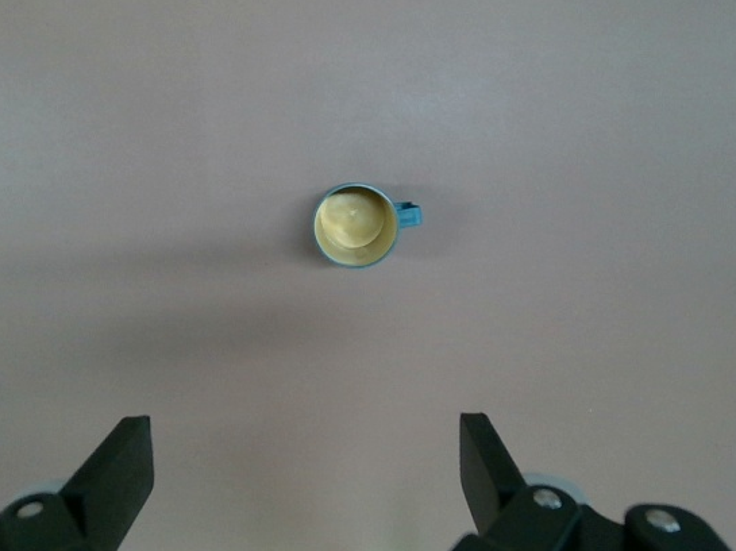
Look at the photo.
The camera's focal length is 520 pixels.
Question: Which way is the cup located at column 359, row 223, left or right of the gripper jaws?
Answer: right

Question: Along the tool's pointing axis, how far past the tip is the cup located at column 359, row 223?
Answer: approximately 43.1 centimeters

